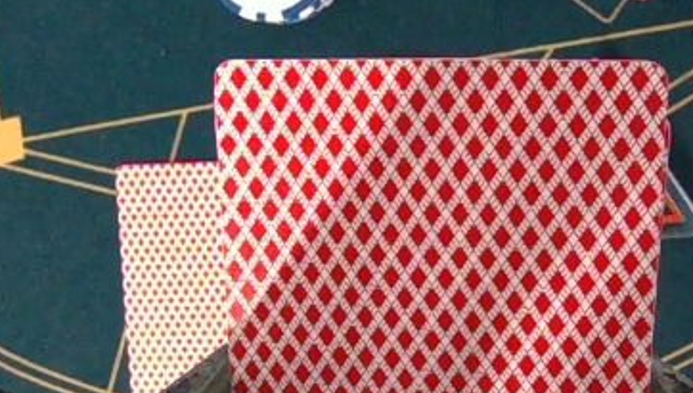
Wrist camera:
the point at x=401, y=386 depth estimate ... 119 mm.
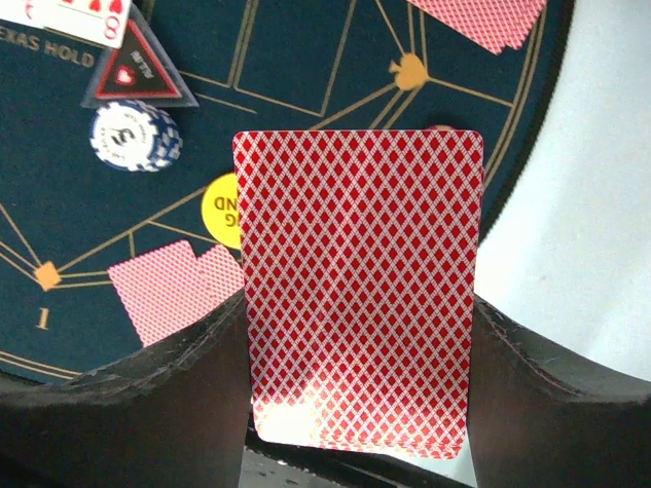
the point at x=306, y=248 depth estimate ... 117 mm.
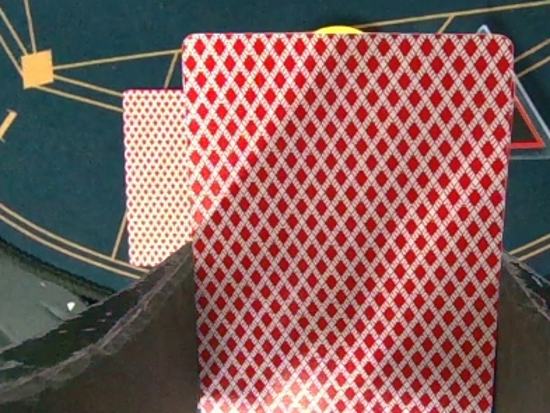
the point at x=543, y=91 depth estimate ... 274 mm.
